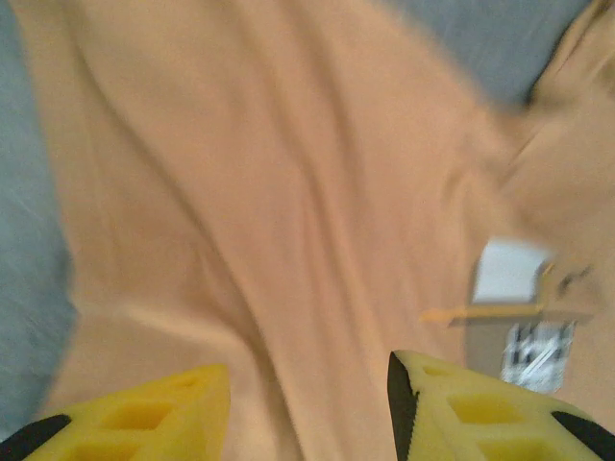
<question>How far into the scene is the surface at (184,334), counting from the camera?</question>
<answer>About 17.6 centimetres from the camera.</answer>
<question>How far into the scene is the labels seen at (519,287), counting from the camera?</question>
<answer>About 27.6 centimetres from the camera.</answer>
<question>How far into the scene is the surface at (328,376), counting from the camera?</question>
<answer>About 21.2 centimetres from the camera.</answer>
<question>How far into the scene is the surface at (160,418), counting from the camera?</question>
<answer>About 6.9 centimetres from the camera.</answer>
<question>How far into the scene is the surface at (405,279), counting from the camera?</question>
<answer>About 22.9 centimetres from the camera.</answer>
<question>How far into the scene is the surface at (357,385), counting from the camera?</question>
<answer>About 22.1 centimetres from the camera.</answer>
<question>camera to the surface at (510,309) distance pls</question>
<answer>About 27.4 centimetres from the camera.</answer>
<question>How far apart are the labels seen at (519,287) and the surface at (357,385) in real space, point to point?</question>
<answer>Looks like 14.7 centimetres.</answer>
